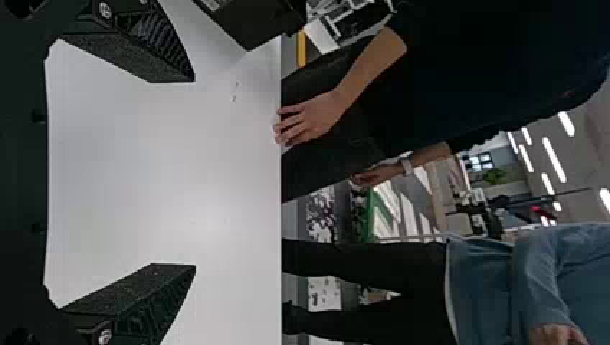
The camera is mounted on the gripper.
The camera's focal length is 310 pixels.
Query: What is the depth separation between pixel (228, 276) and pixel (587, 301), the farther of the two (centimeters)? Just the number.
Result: 47.4
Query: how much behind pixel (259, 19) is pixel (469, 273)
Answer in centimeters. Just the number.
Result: 48.6
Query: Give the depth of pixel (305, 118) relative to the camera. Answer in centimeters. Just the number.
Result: 70.7
